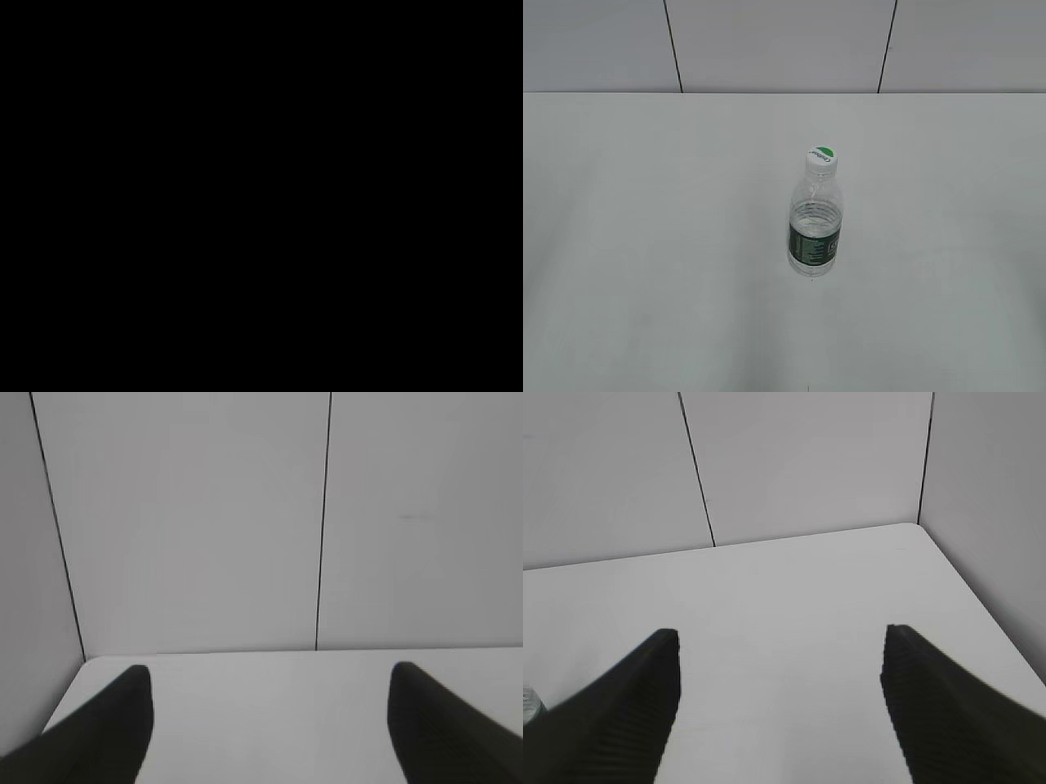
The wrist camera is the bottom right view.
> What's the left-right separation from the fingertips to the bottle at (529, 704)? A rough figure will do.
left 231 millimeters
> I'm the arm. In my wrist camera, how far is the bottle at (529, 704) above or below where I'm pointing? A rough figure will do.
down 192 millimeters
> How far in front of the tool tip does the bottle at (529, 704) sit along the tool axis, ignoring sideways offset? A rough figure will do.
around 197 millimeters
